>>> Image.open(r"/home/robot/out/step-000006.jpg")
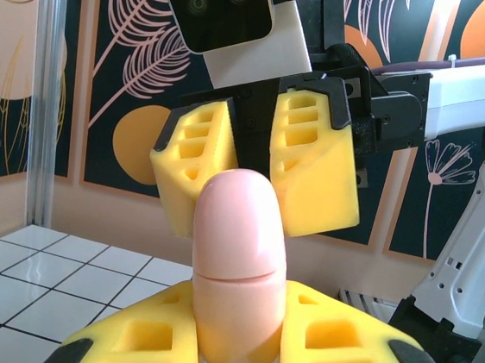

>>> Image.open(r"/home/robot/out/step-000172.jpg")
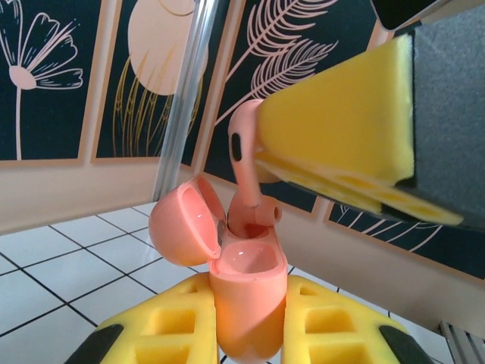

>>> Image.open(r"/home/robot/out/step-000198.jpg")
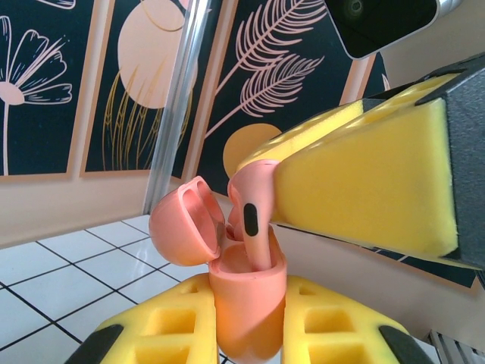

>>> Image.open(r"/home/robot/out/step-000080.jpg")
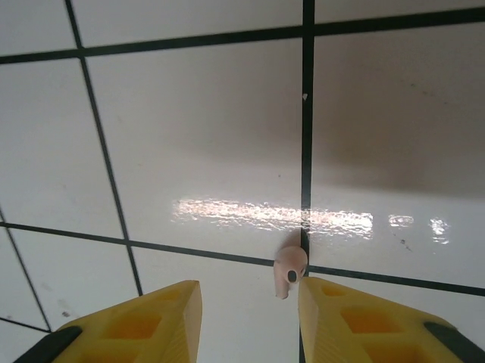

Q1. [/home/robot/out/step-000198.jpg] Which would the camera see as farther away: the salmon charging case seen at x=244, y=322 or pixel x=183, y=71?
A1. I'd go with pixel x=183, y=71.

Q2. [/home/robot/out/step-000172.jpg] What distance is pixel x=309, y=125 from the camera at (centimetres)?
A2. About 7.5 cm from the camera.

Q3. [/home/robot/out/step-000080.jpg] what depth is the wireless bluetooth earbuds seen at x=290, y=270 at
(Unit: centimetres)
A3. Looks like 12.4 cm.

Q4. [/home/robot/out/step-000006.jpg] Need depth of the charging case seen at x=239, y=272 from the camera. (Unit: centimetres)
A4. Close to 6.7 cm.

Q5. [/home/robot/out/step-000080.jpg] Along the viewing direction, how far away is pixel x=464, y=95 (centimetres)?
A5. About 9.6 cm from the camera.

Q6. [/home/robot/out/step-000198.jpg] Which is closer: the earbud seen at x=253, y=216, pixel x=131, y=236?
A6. The earbud seen at x=253, y=216 is closest.

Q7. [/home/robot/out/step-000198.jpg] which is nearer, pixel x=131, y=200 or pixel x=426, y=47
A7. Pixel x=426, y=47, I think.

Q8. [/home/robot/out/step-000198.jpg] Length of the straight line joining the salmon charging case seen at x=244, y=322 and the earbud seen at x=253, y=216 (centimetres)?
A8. 2.9 cm or so.

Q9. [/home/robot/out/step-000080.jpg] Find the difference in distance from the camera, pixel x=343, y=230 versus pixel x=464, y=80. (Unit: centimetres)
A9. 3.3 cm.

